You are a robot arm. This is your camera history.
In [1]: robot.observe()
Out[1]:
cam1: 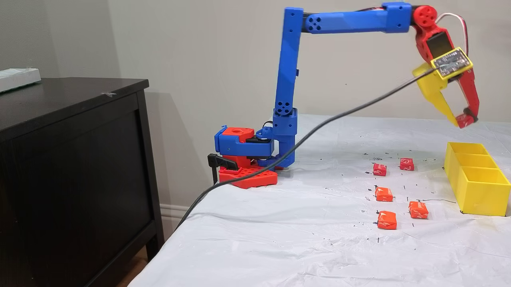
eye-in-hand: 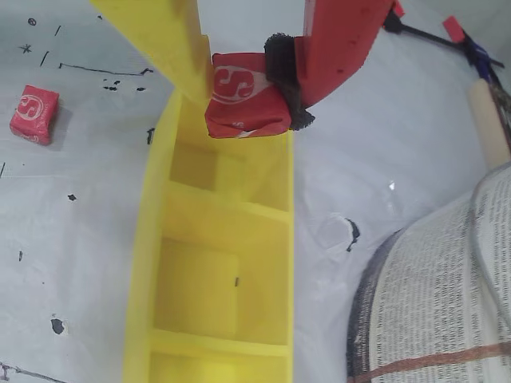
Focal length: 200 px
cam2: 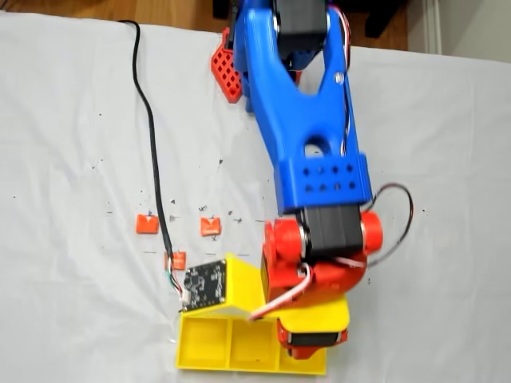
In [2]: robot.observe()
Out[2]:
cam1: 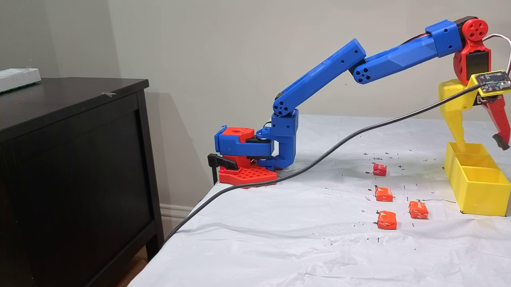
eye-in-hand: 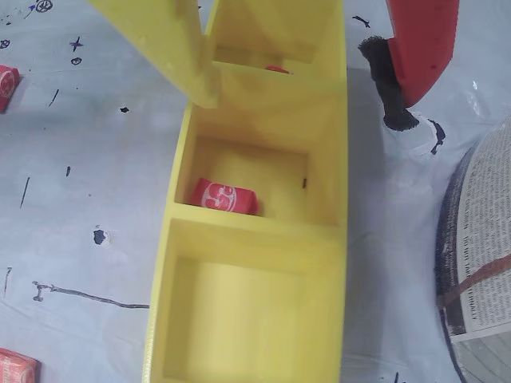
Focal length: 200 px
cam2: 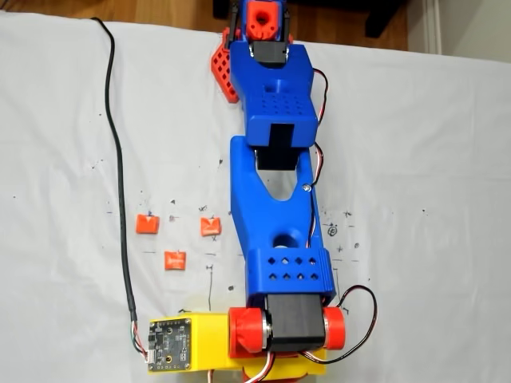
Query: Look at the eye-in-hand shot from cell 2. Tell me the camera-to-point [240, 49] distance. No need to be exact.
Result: Approximately 0.37 meters.
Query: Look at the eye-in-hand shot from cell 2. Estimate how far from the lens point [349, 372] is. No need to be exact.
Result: Approximately 0.26 meters.
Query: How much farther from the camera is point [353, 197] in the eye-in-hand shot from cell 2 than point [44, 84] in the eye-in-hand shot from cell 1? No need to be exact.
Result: 0.13 meters.
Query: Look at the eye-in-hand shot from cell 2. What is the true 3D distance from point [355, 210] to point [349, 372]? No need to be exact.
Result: Approximately 0.22 meters.
